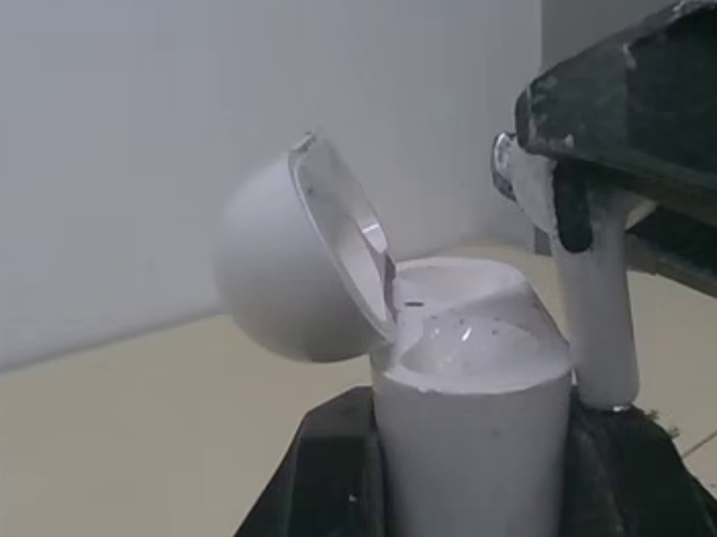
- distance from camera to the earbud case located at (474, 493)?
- 76 millimetres
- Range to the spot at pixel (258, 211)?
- 78 millimetres
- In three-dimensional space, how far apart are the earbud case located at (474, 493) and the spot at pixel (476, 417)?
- 8 millimetres
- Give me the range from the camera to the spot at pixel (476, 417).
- 74 millimetres
